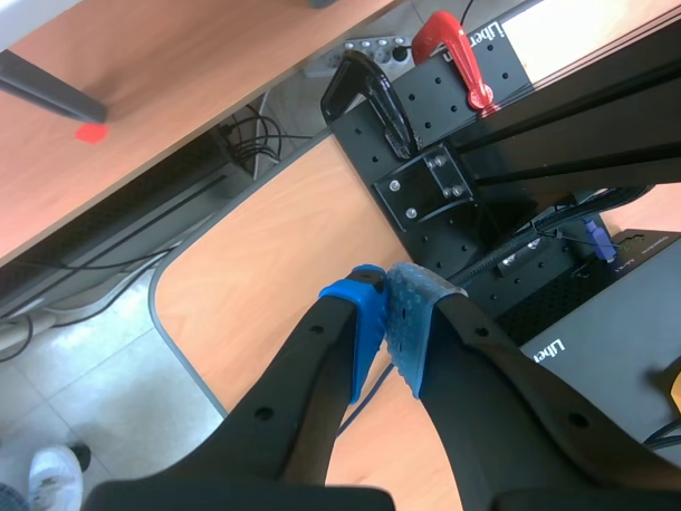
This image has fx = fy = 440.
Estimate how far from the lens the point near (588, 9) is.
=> roughly 0.433 m
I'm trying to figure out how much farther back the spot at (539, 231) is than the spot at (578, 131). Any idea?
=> roughly 0.126 m
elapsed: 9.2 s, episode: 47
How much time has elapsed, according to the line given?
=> 9.2 s
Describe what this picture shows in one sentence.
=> Seen from above, a black gripper with its blue fingertips together is over a light wood-look tabletop, with a black perforated plate, red and black clamp handles, cables and a tiled floor around it.
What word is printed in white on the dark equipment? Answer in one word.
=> Liber
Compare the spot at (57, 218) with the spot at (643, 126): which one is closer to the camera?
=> the spot at (643, 126)
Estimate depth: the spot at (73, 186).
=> roughly 0.409 m
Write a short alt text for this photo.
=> A gripper with blue-tipped fingers hangs over a wood-look desk beside black mounting hardware and cables.
